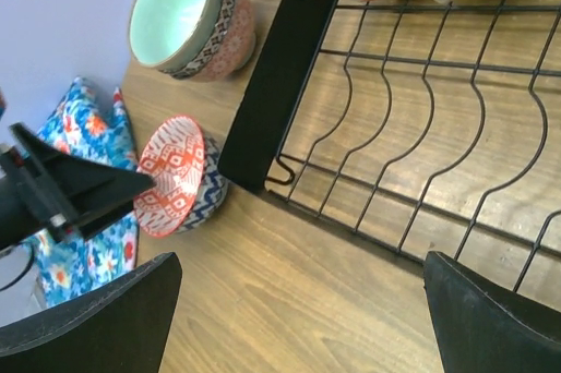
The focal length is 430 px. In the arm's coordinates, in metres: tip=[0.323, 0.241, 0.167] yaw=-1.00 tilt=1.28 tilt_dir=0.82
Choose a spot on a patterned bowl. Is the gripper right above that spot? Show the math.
Patterned bowl: at (179, 157)
Spot straight below the gripper: (464, 296)
Gap right in the picture ≈ -0.250 m
Gap up in the picture ≈ 0.151 m
Picture right, in the arm's axes = (cos(yaw), sin(yaw)) = (cos(-1.00), sin(-1.00)) = (0.540, -0.841)
Picture up, in the arm's axes = (-sin(yaw), cos(yaw)) = (0.841, 0.540)
Move = gap right * picture right + gap up * picture up = -0.250 * (0.540, -0.841) + 0.151 * (0.841, 0.540) = (-0.008, 0.292) m
Target = tip + move = (0.323, 0.241) + (-0.008, 0.292) = (0.315, 0.533) m
Length of the move = sqrt((-0.008)^2 + 0.292^2) = 0.292 m
Lined up (within 0.02 m)? 0.292 >= 0.02, so no
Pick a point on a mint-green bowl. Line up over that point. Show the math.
Mint-green bowl: at (177, 4)
Spot straight below the gripper: (464, 296)
Gap right in the picture ≈ -0.225 m
Gap up in the picture ≈ 0.300 m
Picture right, in the arm's axes = (cos(yaw), sin(yaw)) = (cos(-1.00), sin(-1.00)) = (0.540, -0.841)
Picture up, in the arm's axes = (-sin(yaw), cos(yaw)) = (0.841, 0.540)
Move = gap right * picture right + gap up * picture up = -0.225 * (0.540, -0.841) + 0.300 * (0.841, 0.540) = (0.131, 0.351) m
Target = tip + move = (0.323, 0.241) + (0.131, 0.351) = (0.454, 0.592) m
Length of the move = sqrt(0.131^2 + 0.351^2) = 0.375 m
Lined up to begin with (within 0.02 m)? 0.375 >= 0.02, so no
